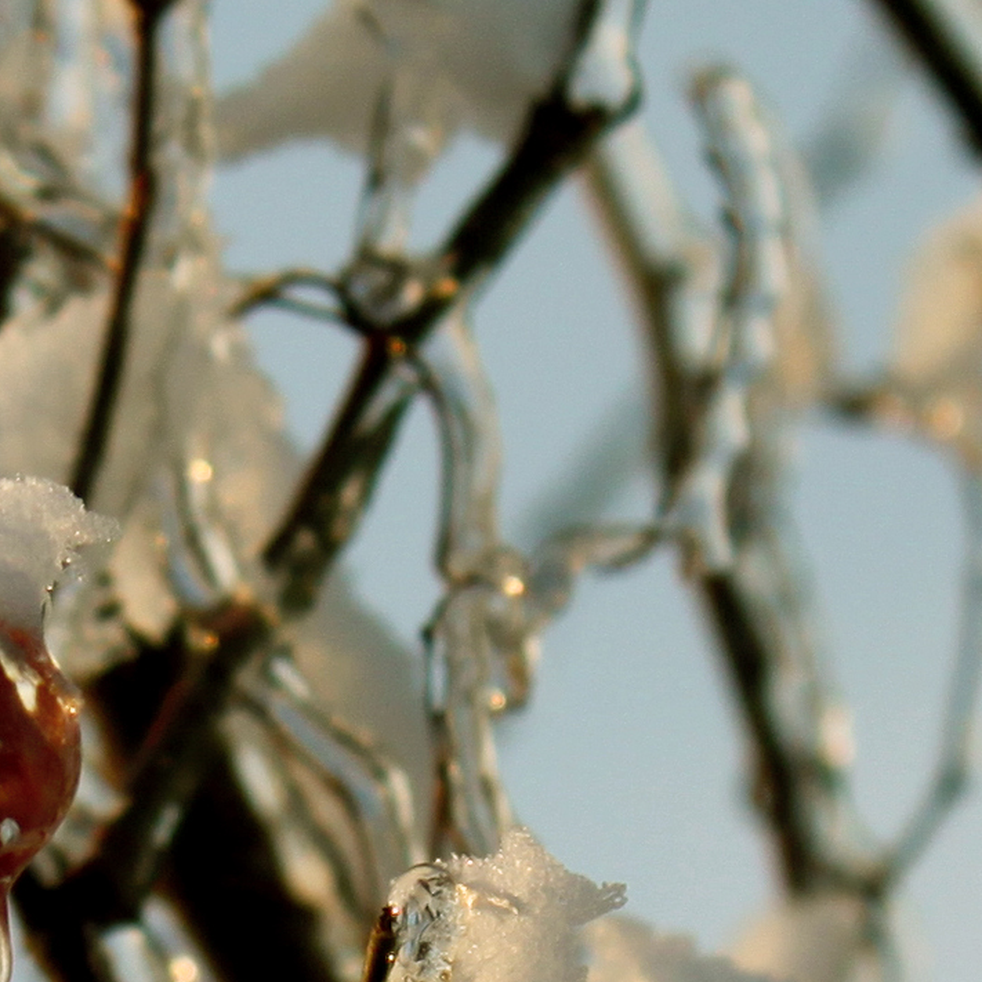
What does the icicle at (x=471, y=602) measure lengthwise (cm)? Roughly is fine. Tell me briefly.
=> 2 centimetres.
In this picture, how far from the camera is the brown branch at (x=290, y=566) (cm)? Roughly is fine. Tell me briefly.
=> Depth: 12 centimetres.
